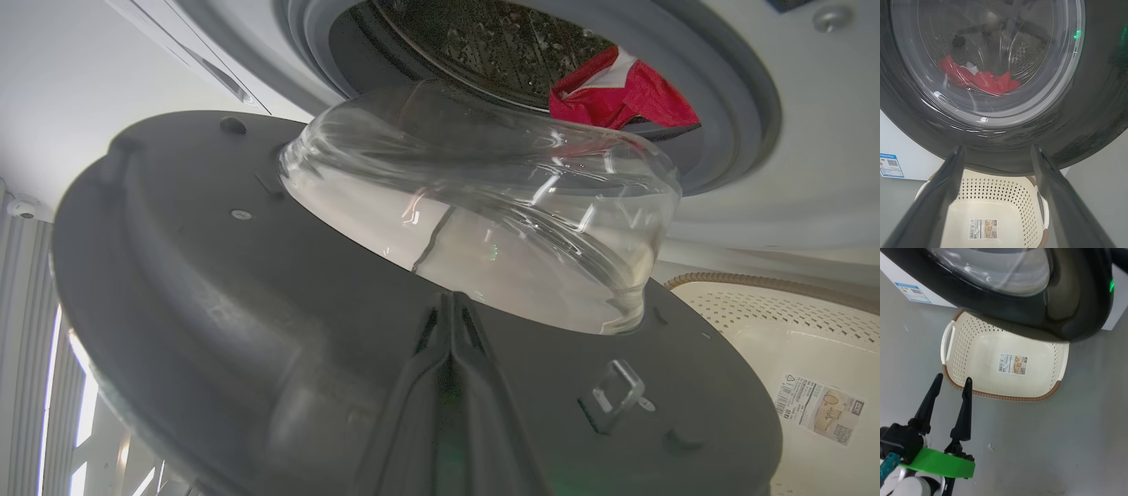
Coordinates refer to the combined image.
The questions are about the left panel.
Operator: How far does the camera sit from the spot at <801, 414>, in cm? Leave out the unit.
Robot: 38.2
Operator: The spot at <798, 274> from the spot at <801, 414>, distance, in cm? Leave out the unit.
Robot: 19.2
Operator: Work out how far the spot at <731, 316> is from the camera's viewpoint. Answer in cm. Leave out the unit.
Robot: 41.2
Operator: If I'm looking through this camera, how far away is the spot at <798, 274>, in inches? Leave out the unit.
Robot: 13.2
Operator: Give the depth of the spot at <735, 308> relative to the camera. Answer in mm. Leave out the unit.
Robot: 406
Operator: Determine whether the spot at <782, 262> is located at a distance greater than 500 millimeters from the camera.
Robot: no
